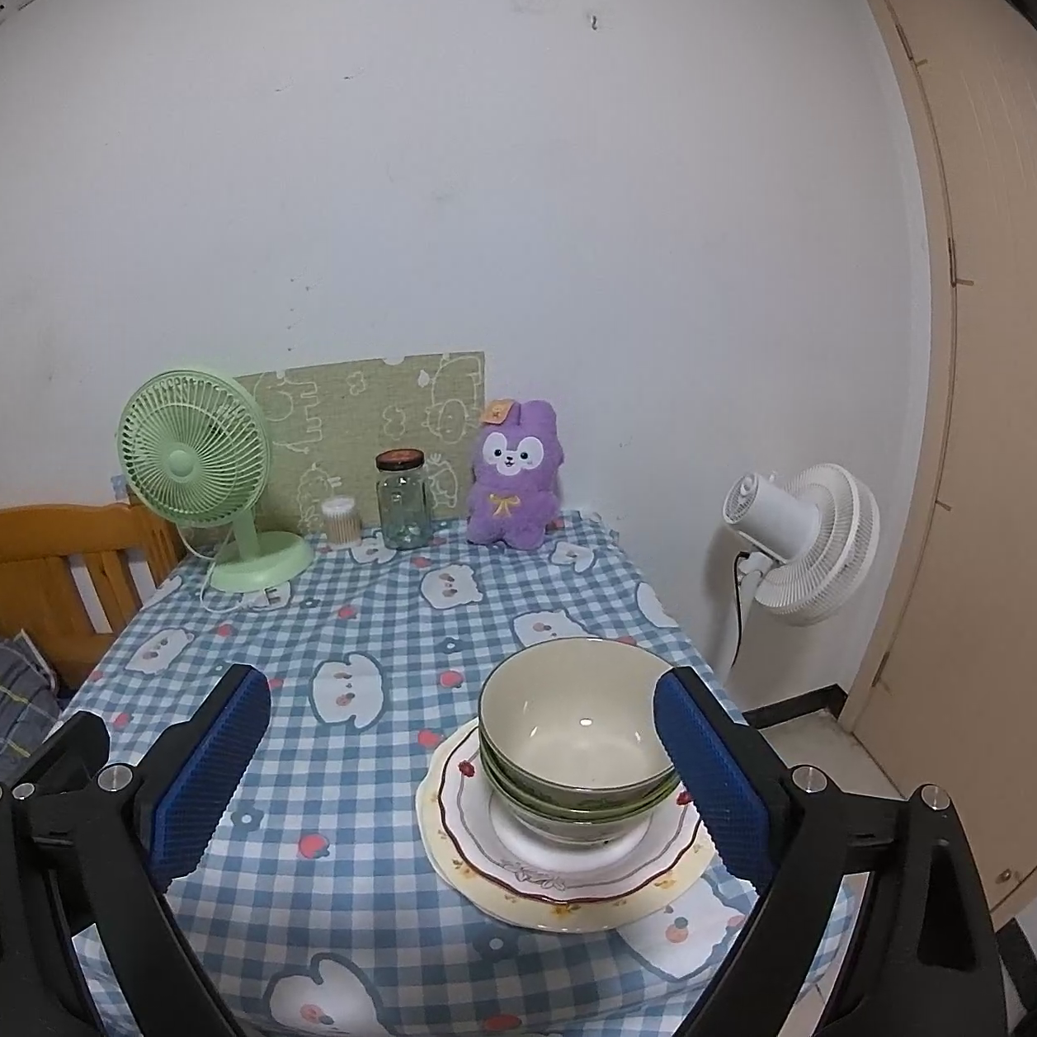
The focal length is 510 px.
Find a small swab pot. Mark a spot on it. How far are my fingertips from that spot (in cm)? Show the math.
Where the fingertips would meet: pixel (464, 672), depth ≈ 12.9 cm
Small swab pot: pixel (339, 518), depth ≈ 76.1 cm
Forward = object depth - fingertip depth = 76.1 - 12.9 = 63.2 cm
Right of the fingertips ≈ -18.5 cm
Down from the fingertips ≈ -5.7 cm
Total distance = √(forward² + right² + down²) = √(63.2² + (-18.5)² + (-5.7)²) = 66.1 cm
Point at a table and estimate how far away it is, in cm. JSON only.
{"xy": [383, 624], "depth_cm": 59.0}
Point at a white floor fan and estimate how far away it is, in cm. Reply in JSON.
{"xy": [805, 542], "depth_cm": 69.4}
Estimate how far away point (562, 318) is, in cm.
73.9
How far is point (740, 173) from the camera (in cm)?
63.2
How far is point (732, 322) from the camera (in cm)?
74.8
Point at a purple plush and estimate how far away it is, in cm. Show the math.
Location: (513, 478)
Edge pixels: (472, 472), (558, 477)
Span in the image = √((558 - 472)² + (477 - 472)²) = 86 px
Real span ≈ 12.9 cm
Depth = focal length × real span / span in the image = 510 × 12.9 / 86 = 76.5 cm
